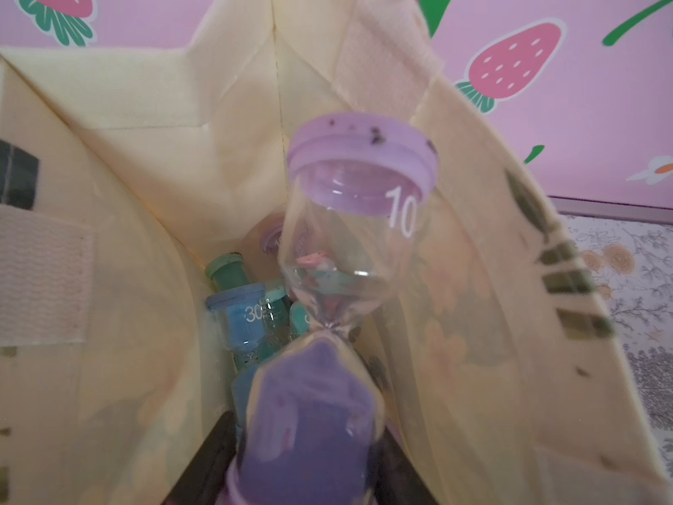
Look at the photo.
Query: Out of pixel (282, 103) and pixel (444, 35), which is closer in? Tell me briefly.
Result: For pixel (282, 103) versus pixel (444, 35), closer to the camera is pixel (282, 103).
Query: Out of pixel (520, 128) and pixel (362, 421), which is closer in? Tell me briefly.
Result: For pixel (520, 128) versus pixel (362, 421), closer to the camera is pixel (362, 421).
Query: Out of pixel (20, 52) and pixel (596, 275), which is closer in? Tell me briefly.
Result: For pixel (20, 52) versus pixel (596, 275), closer to the camera is pixel (20, 52).
Query: How far from the camera would you say pixel (414, 83) is? Tell me briefly.
Result: Pixel (414, 83) lies at roughly 9.8 cm from the camera.
Query: How distant is pixel (444, 35) from pixel (520, 128)? Tell me briefly.
Result: A straight line from pixel (520, 128) to pixel (444, 35) would be 14.4 cm long.
Query: If I drew a straight line from pixel (362, 421) to pixel (20, 52), how long would it be? Tell me briefly.
Result: Pixel (362, 421) and pixel (20, 52) are 13.9 cm apart.
